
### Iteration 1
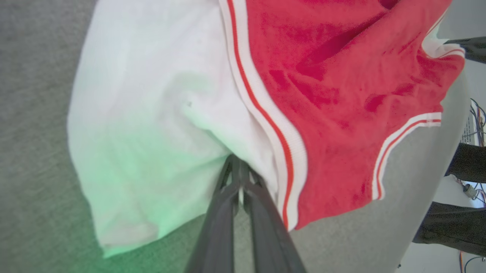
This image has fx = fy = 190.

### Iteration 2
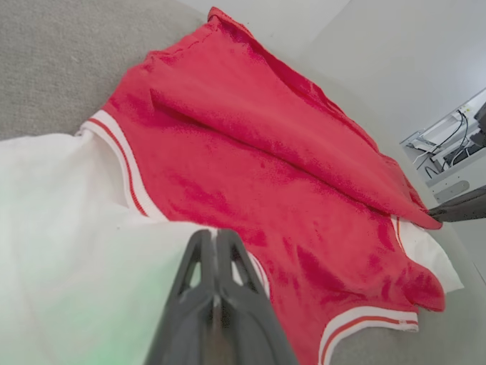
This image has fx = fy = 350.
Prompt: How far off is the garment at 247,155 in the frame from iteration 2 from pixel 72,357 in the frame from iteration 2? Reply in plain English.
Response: Estimated: 0.166 m.

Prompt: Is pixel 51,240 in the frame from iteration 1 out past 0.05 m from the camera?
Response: Yes

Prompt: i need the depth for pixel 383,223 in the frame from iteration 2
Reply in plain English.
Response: Maybe 0.335 m.

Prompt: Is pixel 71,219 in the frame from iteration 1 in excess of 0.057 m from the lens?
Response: Yes

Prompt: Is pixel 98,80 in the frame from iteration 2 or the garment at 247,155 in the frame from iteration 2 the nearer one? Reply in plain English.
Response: That would be pixel 98,80 in the frame from iteration 2.

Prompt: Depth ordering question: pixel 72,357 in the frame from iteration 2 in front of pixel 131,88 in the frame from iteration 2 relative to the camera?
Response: Yes

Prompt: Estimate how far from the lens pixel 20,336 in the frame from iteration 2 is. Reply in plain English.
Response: 0.119 m, roughly.

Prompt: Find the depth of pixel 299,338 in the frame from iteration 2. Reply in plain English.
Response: Approximately 0.203 m.

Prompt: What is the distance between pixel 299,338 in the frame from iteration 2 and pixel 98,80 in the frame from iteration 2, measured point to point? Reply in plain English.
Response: Around 0.192 m, point to point.

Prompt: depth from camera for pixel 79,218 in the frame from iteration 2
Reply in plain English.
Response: I'd say 0.147 m.

